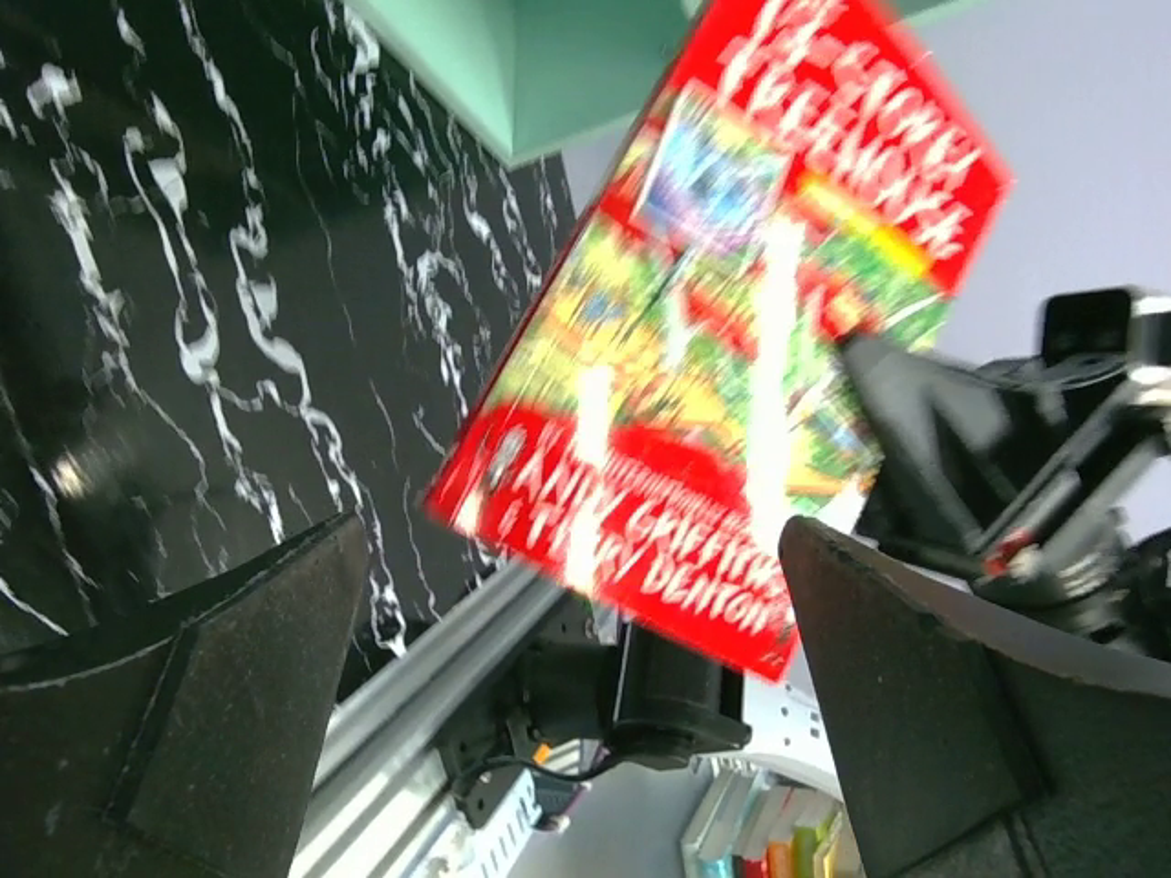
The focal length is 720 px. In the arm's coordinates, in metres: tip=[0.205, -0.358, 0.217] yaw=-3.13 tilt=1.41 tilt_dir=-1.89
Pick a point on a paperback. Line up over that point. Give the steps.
Paperback: at (802, 192)
Going straight down, the gripper lands at: (27, 590)
Offset right in the picture ≈ 0.052 m
Offset up in the picture ≈ 0.110 m
Picture right, in the arm's axes = (cos(yaw), sin(yaw)) = (cos(-3.13), sin(-3.13)) = (-1.000, -0.012)
Picture up, in the arm's axes = (-sin(yaw), cos(yaw)) = (0.012, -1.000)
Move = offset right × picture right + offset up × picture up = 0.052 × (-1.000, -0.012) + 0.110 × (0.012, -1.000) = (-0.051, -0.111) m
New position = tip + move = (0.205, -0.358) + (-0.051, -0.111) = (0.154, -0.469) m
Length of the move = √((-0.051)² + (-0.111)²) = 0.122 m
Lined up before moving (within 0.02 m)? 0.122 ≥ 0.02, so no
